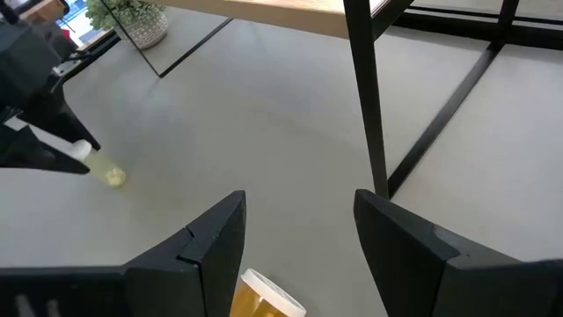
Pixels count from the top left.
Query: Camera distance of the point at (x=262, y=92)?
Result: 35.5 cm
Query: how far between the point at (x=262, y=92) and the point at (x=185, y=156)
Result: 11.9 cm
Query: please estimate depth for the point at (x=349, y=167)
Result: 25.2 cm
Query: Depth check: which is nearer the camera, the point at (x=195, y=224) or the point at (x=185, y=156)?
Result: the point at (x=195, y=224)
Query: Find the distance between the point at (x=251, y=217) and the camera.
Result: 25.6 cm
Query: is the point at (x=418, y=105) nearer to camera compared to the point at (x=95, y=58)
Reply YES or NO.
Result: YES
